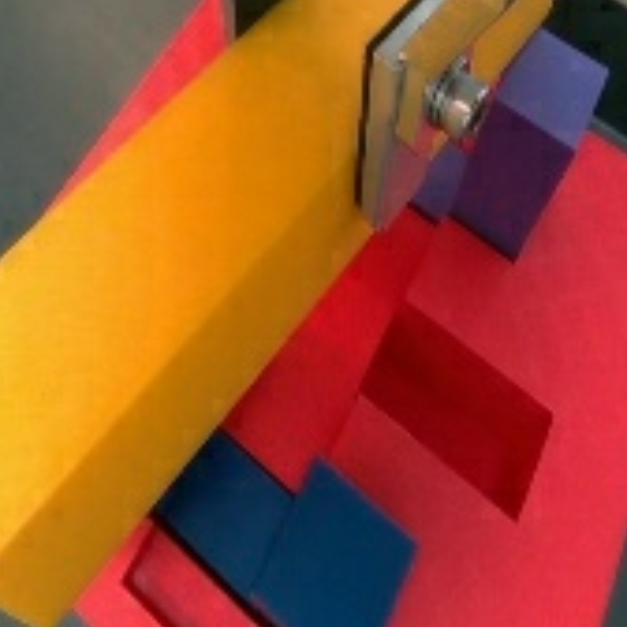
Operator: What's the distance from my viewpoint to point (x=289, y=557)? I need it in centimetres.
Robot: About 14.5 cm.
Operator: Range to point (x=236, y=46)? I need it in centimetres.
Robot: Depth: 13.2 cm.
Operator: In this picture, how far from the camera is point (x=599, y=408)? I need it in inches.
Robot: Close to 8.6 in.
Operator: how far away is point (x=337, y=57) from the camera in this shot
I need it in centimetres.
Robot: 13.3 cm.
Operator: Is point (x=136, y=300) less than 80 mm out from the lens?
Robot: no
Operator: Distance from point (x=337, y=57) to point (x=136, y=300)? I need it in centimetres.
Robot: I'd say 6.3 cm.
